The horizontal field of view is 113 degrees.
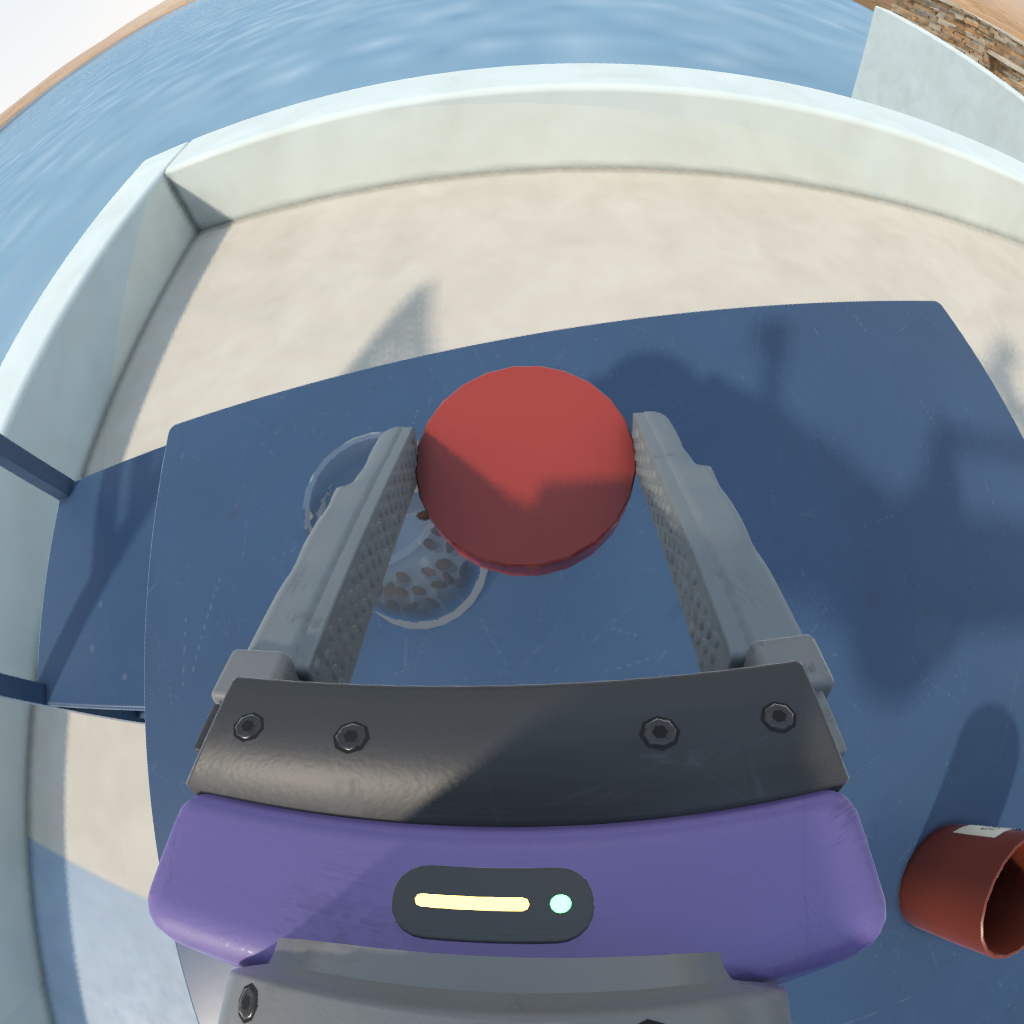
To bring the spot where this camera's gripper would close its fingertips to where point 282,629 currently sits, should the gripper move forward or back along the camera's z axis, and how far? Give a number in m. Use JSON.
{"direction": "back", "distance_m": 0.079}

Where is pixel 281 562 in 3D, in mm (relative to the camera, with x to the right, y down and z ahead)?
(-141, 31, 297)

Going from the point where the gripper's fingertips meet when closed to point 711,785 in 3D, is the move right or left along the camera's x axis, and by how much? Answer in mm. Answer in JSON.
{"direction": "right", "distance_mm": 18}

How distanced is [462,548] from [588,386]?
6.7 cm

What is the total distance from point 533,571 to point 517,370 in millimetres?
68

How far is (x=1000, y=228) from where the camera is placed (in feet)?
4.789

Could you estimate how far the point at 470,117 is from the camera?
4.813 ft

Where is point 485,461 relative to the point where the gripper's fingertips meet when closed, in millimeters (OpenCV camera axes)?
(-12, 7, -5)

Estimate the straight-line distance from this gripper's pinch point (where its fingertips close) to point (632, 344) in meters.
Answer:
0.214

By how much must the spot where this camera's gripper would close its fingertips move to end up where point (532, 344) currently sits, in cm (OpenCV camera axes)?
(1.0, -9.3, 18.1)

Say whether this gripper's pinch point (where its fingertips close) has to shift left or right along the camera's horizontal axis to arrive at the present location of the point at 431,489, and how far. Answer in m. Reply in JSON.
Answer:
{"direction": "left", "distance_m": 0.029}

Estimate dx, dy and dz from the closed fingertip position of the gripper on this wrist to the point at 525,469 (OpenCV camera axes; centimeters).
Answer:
(0.0, 1.0, -0.7)

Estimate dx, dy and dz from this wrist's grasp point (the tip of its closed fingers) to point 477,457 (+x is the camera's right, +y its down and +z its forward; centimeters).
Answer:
(-1.5, 0.6, -0.4)

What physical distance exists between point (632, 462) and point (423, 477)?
6.5cm

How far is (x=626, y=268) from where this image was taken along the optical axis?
139.9cm

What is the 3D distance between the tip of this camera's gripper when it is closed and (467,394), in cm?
2.5

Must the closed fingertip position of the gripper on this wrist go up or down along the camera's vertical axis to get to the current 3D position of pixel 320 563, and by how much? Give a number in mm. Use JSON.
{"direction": "down", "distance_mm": 34}

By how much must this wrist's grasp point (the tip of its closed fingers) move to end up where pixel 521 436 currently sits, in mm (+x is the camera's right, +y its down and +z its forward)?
(-1, -1, -3)

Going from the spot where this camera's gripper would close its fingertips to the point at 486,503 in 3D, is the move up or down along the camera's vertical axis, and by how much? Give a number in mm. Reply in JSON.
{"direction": "down", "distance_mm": 20}

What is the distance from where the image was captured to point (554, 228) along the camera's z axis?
1504 millimetres
